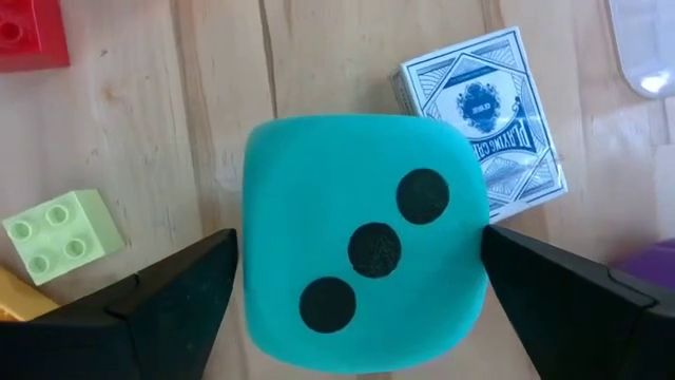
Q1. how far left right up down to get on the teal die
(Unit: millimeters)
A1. 2 to the left, 4 up

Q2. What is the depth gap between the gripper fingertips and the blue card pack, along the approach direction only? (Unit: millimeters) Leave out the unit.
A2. 83

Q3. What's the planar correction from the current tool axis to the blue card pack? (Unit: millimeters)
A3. 66 to the right, 31 up

